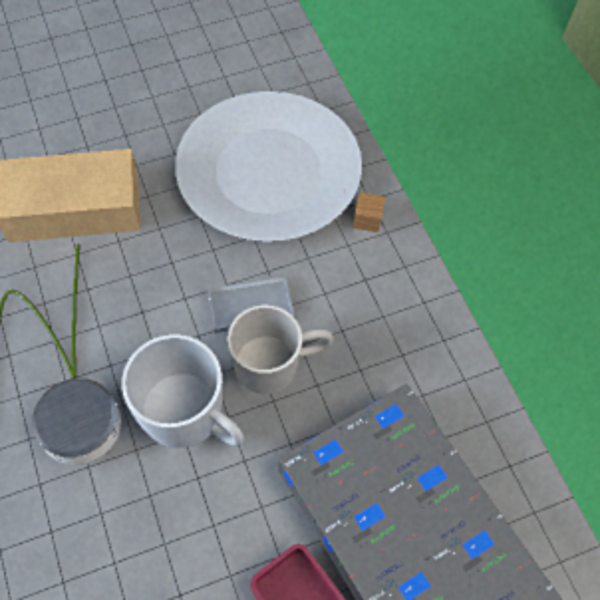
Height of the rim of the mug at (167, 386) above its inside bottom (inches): 3
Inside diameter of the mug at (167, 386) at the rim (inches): 3
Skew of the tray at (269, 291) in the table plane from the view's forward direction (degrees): 75
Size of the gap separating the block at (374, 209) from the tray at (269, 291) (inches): 4
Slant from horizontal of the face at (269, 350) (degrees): 1
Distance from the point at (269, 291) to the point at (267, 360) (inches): 3
